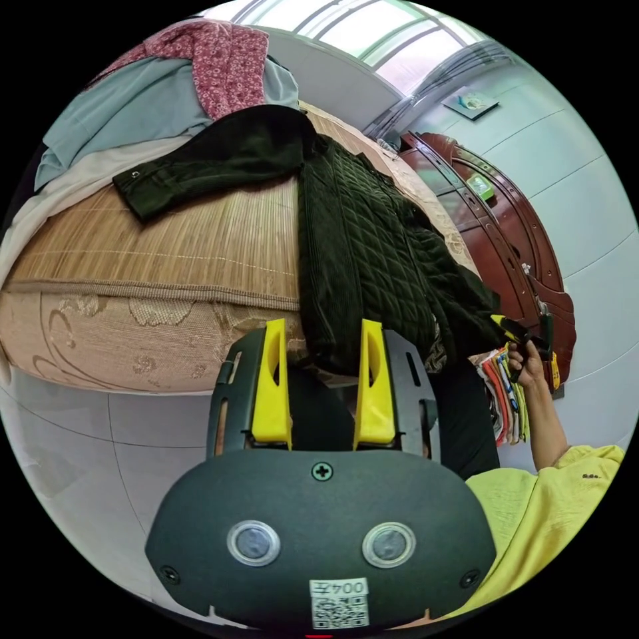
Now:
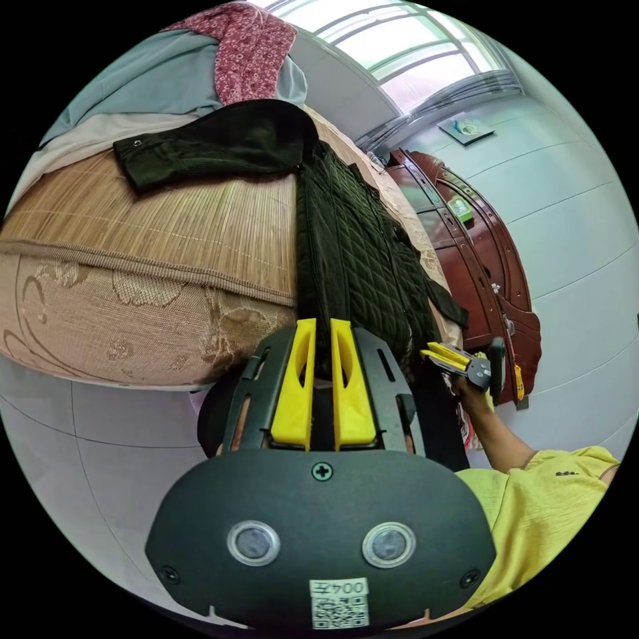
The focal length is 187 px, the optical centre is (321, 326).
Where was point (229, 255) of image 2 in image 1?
[234, 269]
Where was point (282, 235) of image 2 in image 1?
[288, 239]
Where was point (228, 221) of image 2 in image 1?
[231, 235]
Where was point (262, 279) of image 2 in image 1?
[268, 287]
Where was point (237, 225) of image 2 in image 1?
[241, 238]
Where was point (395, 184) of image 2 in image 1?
[410, 169]
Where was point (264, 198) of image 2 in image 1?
[267, 204]
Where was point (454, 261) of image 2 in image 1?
[481, 242]
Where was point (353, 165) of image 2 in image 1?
[361, 154]
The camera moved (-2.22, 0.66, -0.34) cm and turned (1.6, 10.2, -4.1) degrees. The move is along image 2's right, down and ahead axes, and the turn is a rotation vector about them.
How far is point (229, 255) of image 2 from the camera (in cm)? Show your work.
Match in image 1: (234, 269)
Lens distortion: too large to triangulate
Depth ≈ 14.1 cm
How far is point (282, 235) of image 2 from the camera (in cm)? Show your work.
Match in image 1: (288, 239)
Lens distortion: too large to triangulate
Depth ≈ 19.7 cm
